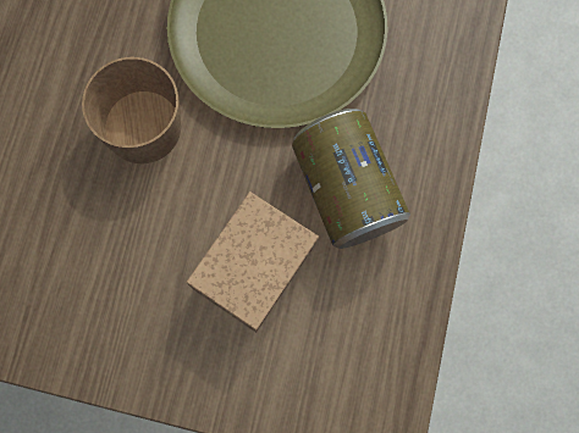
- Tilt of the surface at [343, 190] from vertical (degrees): 63
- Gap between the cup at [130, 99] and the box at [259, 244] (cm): 9.3
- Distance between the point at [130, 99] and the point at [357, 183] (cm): 25.0
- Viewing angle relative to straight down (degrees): 13
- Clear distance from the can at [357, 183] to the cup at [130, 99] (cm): 10.8
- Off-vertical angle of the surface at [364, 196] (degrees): 85
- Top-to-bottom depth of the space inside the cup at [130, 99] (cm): 5.8
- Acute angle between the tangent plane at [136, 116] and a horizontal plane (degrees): 0
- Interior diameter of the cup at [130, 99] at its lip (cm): 8.3
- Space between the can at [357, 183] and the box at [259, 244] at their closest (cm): 1.3
